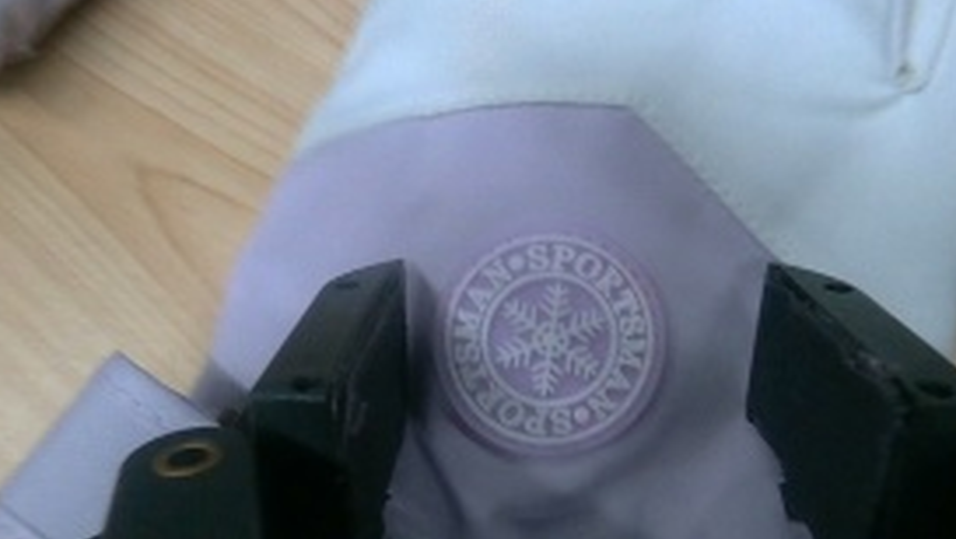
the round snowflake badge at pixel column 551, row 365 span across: 2.8 centimeters
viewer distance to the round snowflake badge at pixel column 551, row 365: 9.9 centimeters
